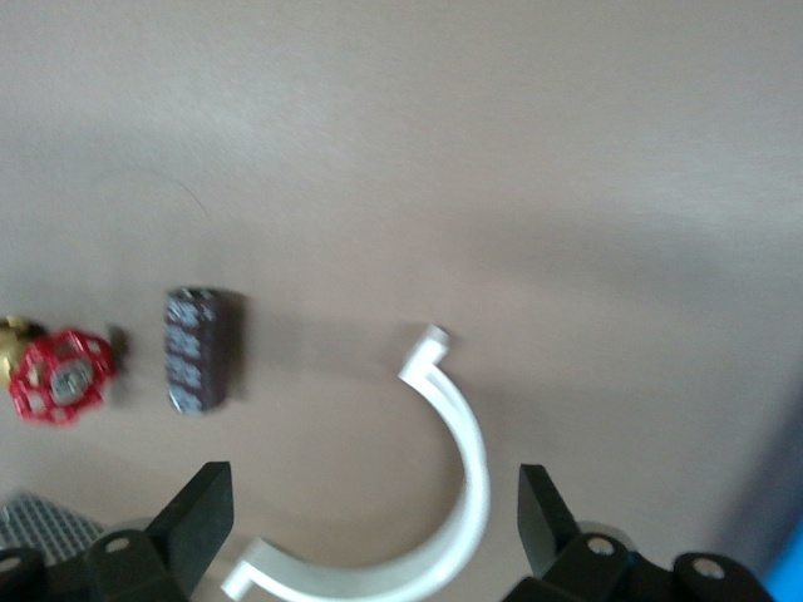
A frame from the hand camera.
1. Quick one: is the dark cylindrical capacitor @ <198, 349> right or left of the gripper in the frame?
left
2. Determine which of the red valve handle @ <59, 376> and the white C-shaped clip @ <458, 433> is closer to the gripper's fingertips and name it.
white C-shaped clip
